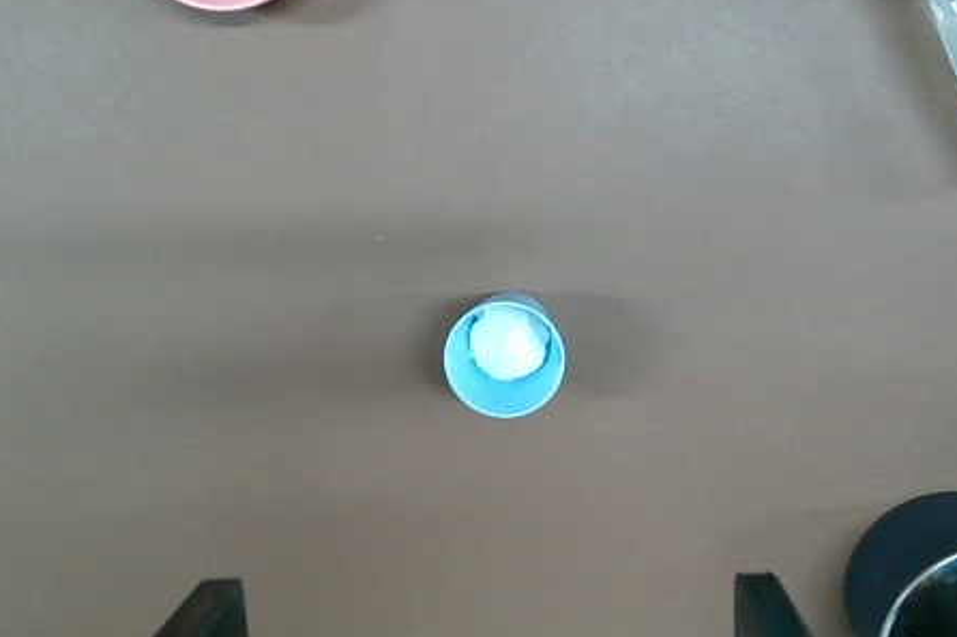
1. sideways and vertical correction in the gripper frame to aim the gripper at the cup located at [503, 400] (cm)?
left by 1.6, then down by 6.5
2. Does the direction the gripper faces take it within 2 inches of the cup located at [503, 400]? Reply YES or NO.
NO
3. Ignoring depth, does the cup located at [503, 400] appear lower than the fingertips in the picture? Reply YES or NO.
NO
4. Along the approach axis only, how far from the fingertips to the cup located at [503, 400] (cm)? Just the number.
39.7
